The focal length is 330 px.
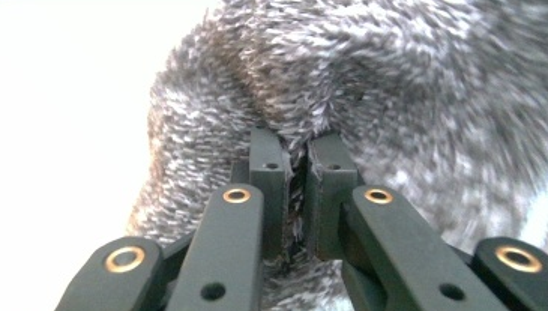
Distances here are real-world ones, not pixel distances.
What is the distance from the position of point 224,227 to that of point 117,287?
2.2 cm

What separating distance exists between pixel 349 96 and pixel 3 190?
23.9 cm

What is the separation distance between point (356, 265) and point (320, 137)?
0.050m

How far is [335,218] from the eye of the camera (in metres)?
0.091

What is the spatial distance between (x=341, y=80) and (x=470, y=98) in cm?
5.0

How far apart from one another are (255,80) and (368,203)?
0.188 feet

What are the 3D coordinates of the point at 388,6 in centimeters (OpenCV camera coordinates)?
(4.0, -5.3, 11.5)

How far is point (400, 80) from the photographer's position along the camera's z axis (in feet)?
0.407

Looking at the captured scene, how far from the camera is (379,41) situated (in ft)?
0.359

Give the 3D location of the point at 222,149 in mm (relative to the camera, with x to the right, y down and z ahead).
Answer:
(-21, -2, 133)

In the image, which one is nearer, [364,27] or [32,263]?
[364,27]

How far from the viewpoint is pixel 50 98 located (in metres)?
0.276

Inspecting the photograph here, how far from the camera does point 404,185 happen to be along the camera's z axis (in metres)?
0.132

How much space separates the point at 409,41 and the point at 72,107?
270 mm

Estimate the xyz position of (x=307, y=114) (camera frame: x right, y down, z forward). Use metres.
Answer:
(0.012, -0.014, 0.116)

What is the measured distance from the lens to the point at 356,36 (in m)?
0.107

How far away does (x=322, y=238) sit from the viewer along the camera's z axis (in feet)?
0.302

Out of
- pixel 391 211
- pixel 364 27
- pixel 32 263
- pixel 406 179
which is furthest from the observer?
pixel 32 263

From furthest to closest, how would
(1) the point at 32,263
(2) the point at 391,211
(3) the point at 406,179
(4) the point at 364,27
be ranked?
(1) the point at 32,263 → (3) the point at 406,179 → (4) the point at 364,27 → (2) the point at 391,211

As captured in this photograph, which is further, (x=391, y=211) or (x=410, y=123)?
(x=410, y=123)

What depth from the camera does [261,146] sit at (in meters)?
0.104

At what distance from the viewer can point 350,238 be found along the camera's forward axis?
0.083 m

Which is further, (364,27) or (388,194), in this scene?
(364,27)
